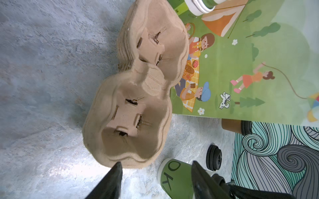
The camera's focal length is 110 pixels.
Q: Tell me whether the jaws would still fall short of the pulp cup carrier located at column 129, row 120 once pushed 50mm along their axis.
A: yes
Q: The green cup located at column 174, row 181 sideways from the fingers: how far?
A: right: 35mm
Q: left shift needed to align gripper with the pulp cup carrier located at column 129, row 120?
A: yes
